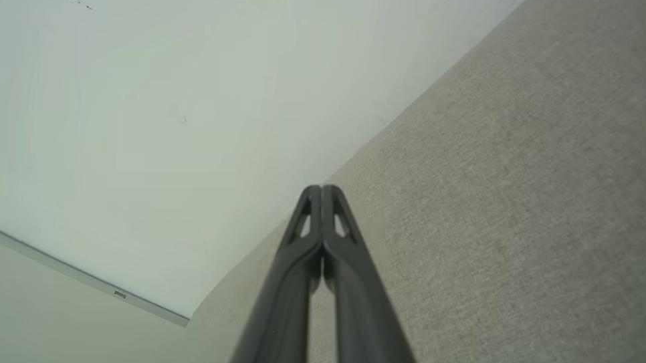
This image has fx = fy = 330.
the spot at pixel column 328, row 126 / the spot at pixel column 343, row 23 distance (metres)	0.193
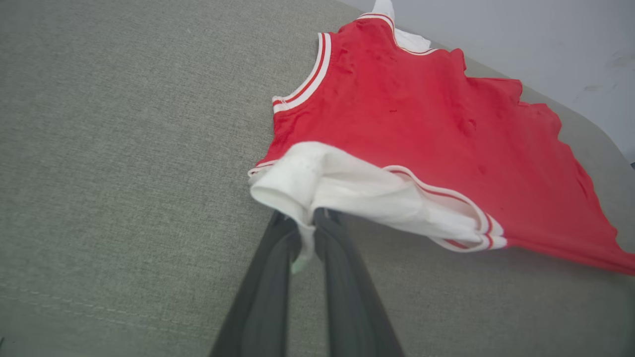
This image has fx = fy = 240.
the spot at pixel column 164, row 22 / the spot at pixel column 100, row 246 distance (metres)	0.232
